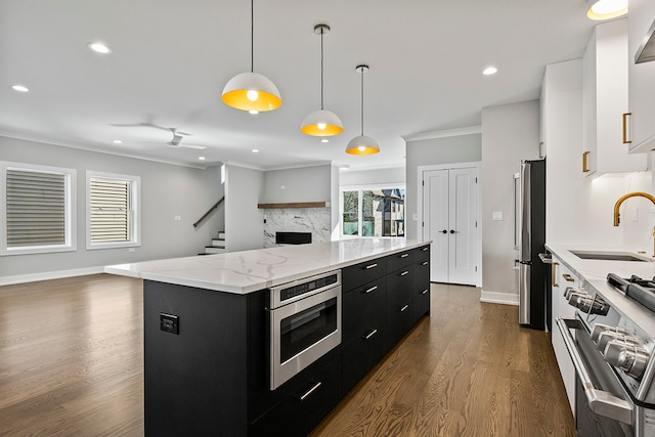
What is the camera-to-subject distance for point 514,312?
12.9 feet

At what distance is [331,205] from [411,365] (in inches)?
247

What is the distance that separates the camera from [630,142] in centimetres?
153

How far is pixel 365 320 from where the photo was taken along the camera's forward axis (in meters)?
2.27

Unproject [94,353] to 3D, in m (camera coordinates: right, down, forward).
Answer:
(-1.94, 1.13, 2.81)

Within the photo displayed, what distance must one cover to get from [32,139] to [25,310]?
3.40 meters

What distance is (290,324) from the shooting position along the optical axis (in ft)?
4.99

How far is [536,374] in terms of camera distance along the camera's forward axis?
241 centimetres

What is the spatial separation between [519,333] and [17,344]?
4.65 m

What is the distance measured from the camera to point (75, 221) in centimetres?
647

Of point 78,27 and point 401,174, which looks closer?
point 78,27

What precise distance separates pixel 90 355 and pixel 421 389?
103 inches

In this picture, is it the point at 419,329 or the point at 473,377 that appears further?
the point at 419,329

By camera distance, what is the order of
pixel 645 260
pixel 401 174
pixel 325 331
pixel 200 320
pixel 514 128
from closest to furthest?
1. pixel 200 320
2. pixel 325 331
3. pixel 645 260
4. pixel 514 128
5. pixel 401 174

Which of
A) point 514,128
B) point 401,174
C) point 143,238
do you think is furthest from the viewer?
point 401,174

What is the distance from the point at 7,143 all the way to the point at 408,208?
689 centimetres

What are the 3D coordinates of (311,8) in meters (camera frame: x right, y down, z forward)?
(-0.11, -1.46, 2.35)

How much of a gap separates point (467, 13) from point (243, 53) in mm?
1854

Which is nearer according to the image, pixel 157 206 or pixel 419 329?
pixel 419 329

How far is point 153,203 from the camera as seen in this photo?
25.9ft

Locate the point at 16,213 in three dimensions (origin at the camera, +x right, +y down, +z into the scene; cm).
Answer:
(-536, -9, 582)

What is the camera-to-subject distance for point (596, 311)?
111cm

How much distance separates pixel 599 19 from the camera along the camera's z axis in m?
2.40
